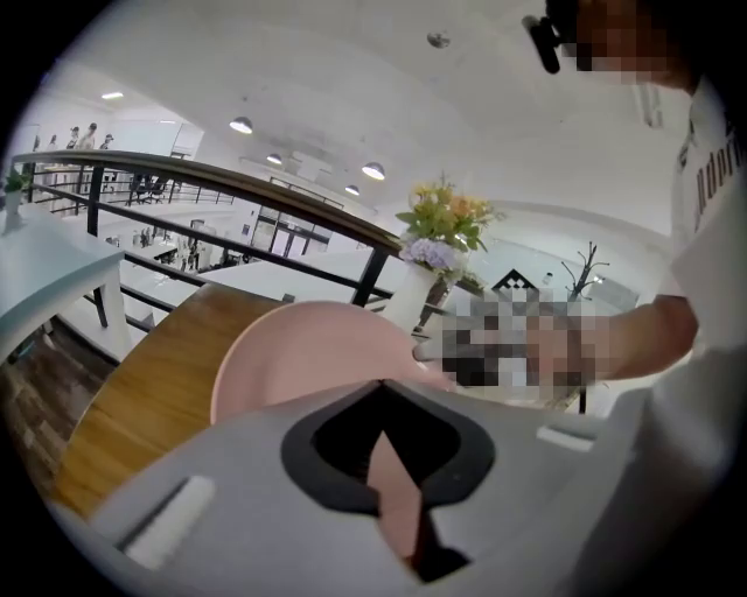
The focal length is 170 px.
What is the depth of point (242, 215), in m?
5.34
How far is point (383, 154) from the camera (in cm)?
375.3
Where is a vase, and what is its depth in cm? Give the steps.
Position in the image: (403, 309)
Edge pixels: (397, 290), (424, 304)
Apparent size = sqrt((424 - 397)^2 + (304 - 290)^2) = 30 px
Real size: about 7.2 cm
Depth = focal length * real size / apparent size = 170 * 7.2 / 30 = 40.8 cm
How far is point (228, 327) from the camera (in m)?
0.27
